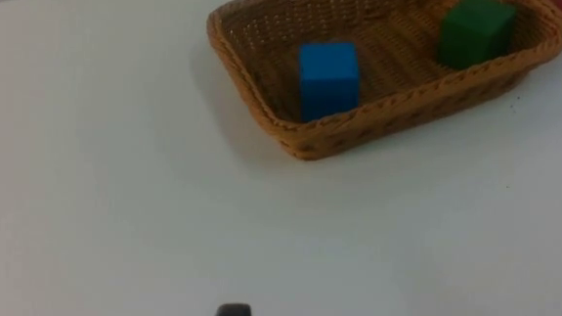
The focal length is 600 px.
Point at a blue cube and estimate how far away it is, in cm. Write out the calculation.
Pixel: (329, 69)
Edge pixels: (300, 83), (359, 80)
Size in the image = sqrt((359 - 300)**2 + (83 - 80)**2) = 59 px
Physical size ~ 4.9 cm
Depth = focal length * physical size / size in the image = 600 * 4.9 / 59 = 49.8 cm
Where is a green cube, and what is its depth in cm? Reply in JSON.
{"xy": [477, 26], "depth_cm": 52.9}
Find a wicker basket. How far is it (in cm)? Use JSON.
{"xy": [386, 2], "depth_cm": 62.3}
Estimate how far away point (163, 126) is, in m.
0.562
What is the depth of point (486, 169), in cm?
50.7
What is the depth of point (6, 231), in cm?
49.3
